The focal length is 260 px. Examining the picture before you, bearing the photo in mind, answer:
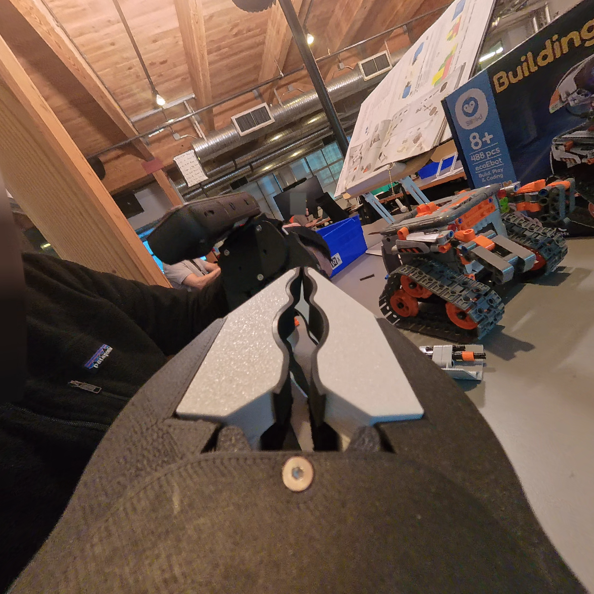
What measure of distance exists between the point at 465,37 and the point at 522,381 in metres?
0.52

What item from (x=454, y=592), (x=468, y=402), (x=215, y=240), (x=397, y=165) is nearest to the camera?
(x=454, y=592)

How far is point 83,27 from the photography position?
2530 mm

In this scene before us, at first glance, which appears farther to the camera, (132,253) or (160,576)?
(132,253)

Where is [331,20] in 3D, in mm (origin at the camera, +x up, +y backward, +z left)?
(4467, -4124, -562)

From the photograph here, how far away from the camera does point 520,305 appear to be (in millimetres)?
256

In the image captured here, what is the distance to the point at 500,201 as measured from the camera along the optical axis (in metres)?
0.26

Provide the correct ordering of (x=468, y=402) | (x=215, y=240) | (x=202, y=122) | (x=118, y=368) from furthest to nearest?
(x=202, y=122), (x=118, y=368), (x=215, y=240), (x=468, y=402)

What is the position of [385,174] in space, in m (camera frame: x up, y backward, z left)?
(0.243, -0.506, -0.174)

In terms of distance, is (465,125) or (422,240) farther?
(465,125)

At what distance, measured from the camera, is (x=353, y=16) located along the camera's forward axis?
148.91 inches

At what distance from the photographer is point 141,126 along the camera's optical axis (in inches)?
171.54

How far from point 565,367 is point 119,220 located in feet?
3.47

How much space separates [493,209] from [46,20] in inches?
133.27

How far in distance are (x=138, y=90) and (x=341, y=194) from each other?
4527 mm

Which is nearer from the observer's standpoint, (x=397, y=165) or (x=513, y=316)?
(x=513, y=316)

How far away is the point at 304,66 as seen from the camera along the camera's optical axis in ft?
14.34

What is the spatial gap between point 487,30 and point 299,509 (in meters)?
0.58

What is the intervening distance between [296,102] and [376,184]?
5420mm

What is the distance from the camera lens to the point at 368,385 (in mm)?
71

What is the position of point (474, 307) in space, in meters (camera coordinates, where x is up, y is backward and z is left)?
(-0.009, -0.224, -0.155)

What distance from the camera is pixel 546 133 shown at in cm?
27.7

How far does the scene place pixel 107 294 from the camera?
39.9cm
